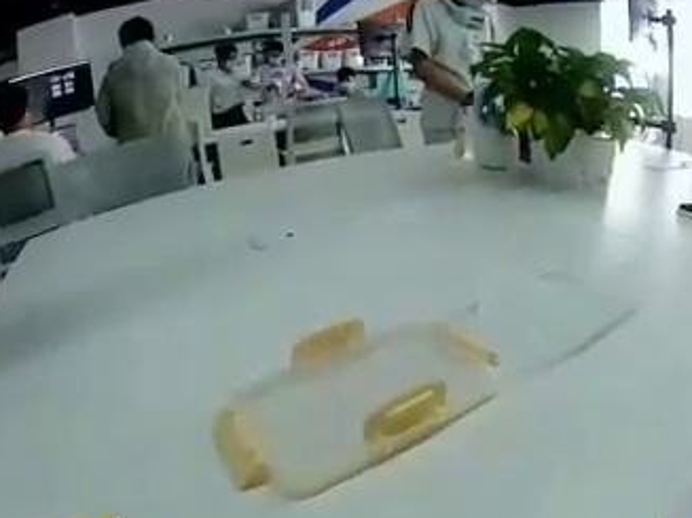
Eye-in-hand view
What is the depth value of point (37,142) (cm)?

167.4 cm or so.

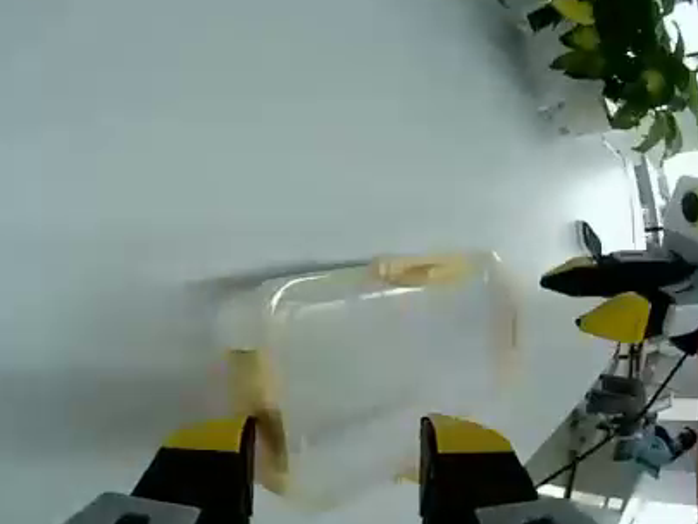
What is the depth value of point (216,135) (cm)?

19.1 cm or so.

